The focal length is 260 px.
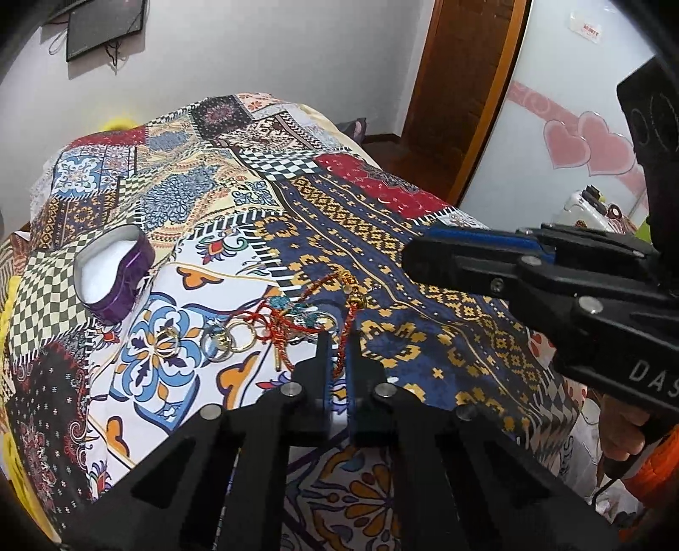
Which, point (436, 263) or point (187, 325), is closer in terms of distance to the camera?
point (436, 263)

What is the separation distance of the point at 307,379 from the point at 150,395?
0.340ft

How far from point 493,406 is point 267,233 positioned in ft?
0.693

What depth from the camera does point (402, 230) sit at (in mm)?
247

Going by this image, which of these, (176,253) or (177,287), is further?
(176,253)

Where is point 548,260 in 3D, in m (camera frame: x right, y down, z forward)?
(0.082, -0.005, 0.079)

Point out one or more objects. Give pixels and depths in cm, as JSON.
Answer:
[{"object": "purple heart tin", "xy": [116, 271], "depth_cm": 16.9}, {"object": "quilt", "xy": [385, 265], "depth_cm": 20.8}, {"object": "brass bell", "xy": [357, 300], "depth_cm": 17.1}]

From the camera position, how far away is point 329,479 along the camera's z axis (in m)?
0.076

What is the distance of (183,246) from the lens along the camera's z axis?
0.198 metres

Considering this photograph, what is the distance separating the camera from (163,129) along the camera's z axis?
1.723 ft

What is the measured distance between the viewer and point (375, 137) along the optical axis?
6.534ft

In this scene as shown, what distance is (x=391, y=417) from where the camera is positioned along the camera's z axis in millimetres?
70

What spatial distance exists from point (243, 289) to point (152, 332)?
0.073m

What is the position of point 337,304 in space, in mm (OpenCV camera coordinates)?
(-2, 19, 164)

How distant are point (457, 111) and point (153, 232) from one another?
1.911 meters

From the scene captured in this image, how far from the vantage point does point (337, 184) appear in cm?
32.3

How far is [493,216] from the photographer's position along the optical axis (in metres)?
1.083

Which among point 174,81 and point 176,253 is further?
point 174,81
